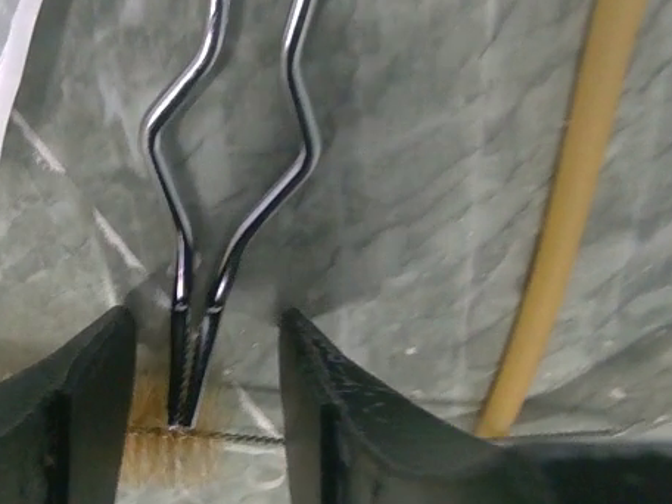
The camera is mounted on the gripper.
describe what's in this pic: Two dark gripper fingers reach over a grey, streaky surface with a bent shiny metal piece with two prongs, a long tan rod or tube on the right, and a thin dark cord-like line running across the bottom.
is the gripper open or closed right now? The gripper is open, with a gap between its two dark fingers.
The tan rubber tube seen at <590, 120> is it farther from camera than the spot at pixel <547, 460>? Write 1 for yes and 0 for no. 1
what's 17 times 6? It's 102.
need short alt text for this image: Wrist-camera view of a bent two-pronged metal piece and a tan rod-like item on a grey surface.
Depth check: is the spot at pixel <344, 435> in front of the spot at pixel <279, 134> from the camera's point of view? Write 1 for yes and 0 for no. 1
how far away is the spot at pixel <507, 422> from the camera in this shot
Answer in inches. Round it. Reply in plain English. The spot at pixel <507, 422> has a depth from the camera of 7 inches.
Under 10 inches from the camera, the spot at pixel <417, 151>? Write 1 for yes and 0 for no. 1
